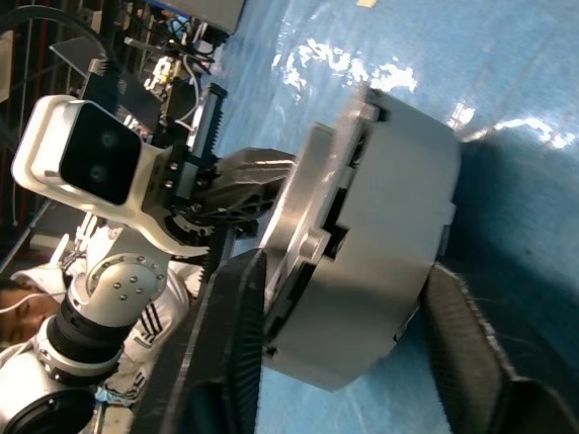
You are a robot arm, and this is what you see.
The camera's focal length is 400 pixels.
What's the range from the camera to the surface at 106,244? In centimetres, please. Leave out the unit. Answer: 26.7
What's the range from the camera to the surface at 447,163? In centimetres, please. Leave out the unit. Answer: 10.1
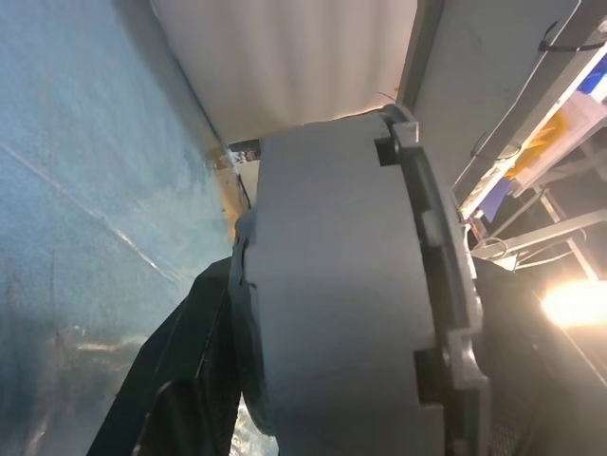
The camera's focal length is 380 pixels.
What's the range from the camera to the surface at 137,85? In centimetres, please. Leave out the unit. Answer: 34.9
What's the range from the camera to the surface at 326,398? In centimetres, please. Leave out the unit. Answer: 6.1
